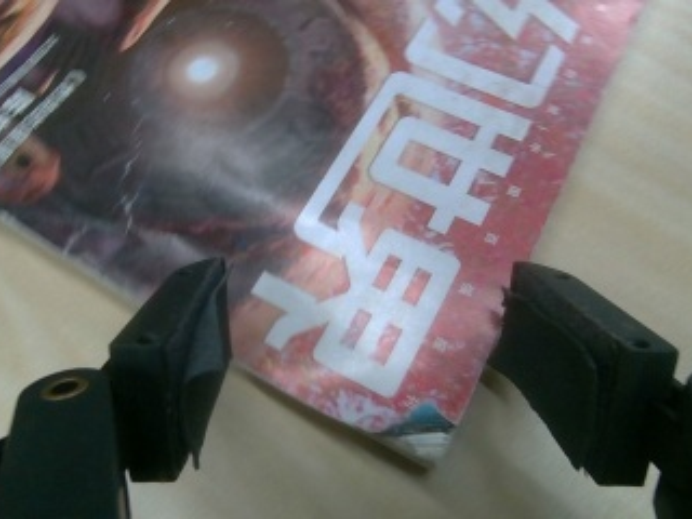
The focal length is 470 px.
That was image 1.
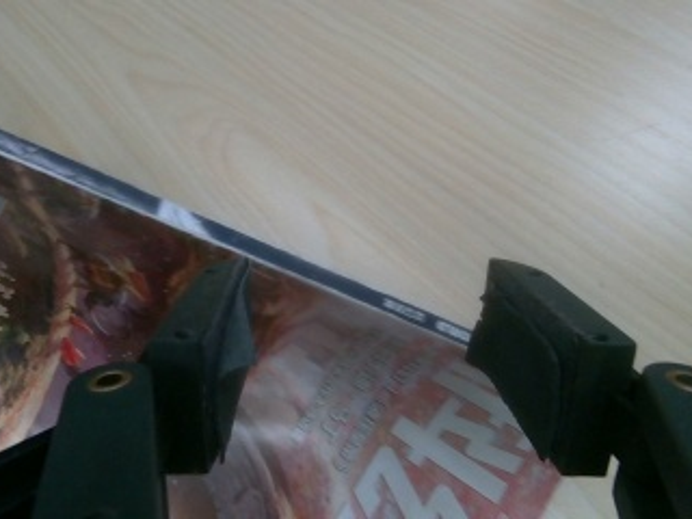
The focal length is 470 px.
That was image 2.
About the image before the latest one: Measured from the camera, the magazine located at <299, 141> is 4.6 inches away.
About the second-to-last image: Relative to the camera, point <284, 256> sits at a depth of 4.0 inches.
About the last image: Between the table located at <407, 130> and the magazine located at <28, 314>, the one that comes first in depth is the magazine.
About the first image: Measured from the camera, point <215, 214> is 4.3 inches away.
